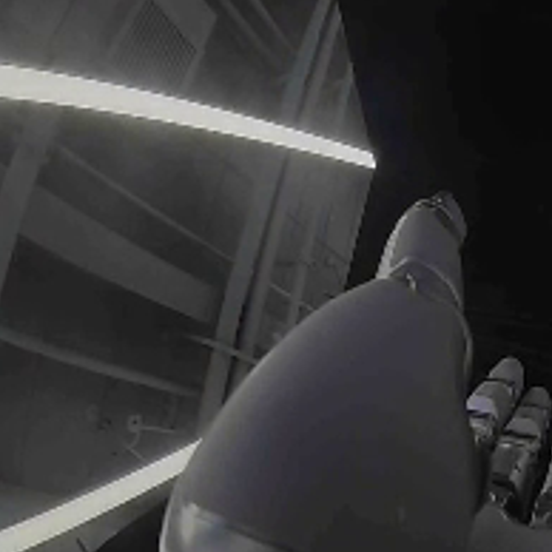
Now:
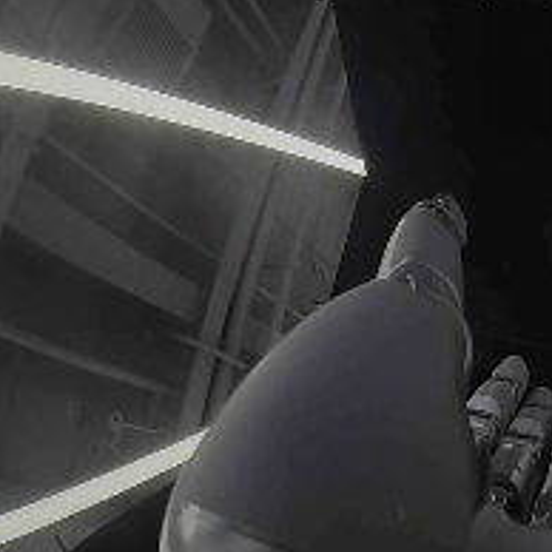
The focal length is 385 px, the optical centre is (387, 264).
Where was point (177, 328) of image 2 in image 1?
[193, 329]
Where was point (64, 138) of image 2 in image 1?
[73, 146]
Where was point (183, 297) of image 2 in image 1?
[197, 298]
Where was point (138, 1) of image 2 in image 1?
[142, 7]
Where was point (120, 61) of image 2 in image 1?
[127, 67]
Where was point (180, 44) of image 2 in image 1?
[186, 46]
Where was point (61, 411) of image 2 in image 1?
[79, 416]
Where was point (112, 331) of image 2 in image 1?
[128, 335]
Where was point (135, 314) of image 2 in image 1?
[150, 317]
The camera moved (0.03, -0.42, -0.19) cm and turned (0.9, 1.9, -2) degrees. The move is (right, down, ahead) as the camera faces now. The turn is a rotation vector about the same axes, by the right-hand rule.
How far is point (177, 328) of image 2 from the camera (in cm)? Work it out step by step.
Same point in image 1: (193, 329)
Lens distortion: too large to triangulate
Estimated depth ≈ 261.8 cm
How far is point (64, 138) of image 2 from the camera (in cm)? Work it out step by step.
Same point in image 1: (73, 146)
Lens distortion: too large to triangulate
Estimated depth ≈ 172.7 cm
